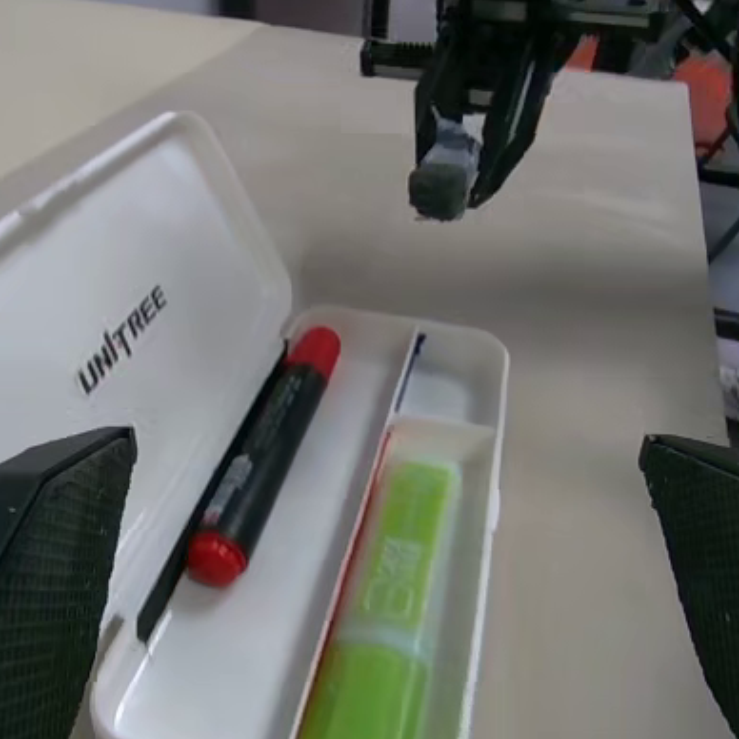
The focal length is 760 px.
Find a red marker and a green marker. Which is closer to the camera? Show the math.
Red marker: pixel (240, 503), depth ≈ 22.0 cm
Green marker: pixel (360, 726), depth ≈ 17.0 cm
Depths: 17.0 < 22.0
Closer: green marker
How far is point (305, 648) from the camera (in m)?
0.196
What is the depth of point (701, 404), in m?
0.287
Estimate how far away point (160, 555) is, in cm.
20.5
